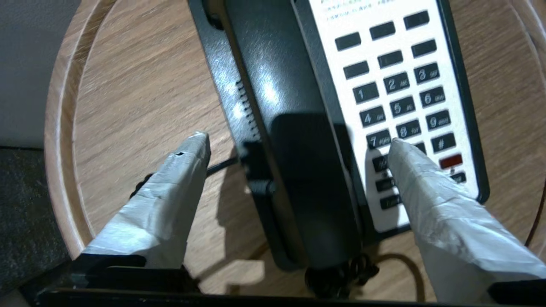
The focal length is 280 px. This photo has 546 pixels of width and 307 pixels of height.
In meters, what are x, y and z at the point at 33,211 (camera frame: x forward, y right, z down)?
(0.518, -0.461, 0.106)

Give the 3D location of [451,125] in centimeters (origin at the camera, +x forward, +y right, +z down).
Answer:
(16.4, 10.6, -1.9)

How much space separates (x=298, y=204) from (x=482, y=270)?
3.15 inches

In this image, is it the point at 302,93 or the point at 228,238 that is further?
the point at 228,238

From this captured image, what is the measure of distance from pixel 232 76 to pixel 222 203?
0.338 feet

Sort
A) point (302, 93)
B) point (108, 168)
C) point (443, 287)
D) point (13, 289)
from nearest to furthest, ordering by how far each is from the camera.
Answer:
point (443, 287)
point (302, 93)
point (108, 168)
point (13, 289)

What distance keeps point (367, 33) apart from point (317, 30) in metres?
0.028

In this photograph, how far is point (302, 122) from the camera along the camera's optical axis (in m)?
0.131

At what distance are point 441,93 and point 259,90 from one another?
0.110 meters

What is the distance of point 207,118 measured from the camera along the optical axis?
0.217m

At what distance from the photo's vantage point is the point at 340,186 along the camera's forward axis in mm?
137

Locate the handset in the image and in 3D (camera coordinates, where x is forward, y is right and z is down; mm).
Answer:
(294,149), at (133, 9, -4)

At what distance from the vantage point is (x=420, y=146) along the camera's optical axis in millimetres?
165

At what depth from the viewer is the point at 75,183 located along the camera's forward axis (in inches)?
8.25

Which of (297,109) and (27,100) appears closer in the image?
(297,109)

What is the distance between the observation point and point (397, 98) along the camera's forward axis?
0.525 ft

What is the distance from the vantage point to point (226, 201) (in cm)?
21.8

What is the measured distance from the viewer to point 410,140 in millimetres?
164
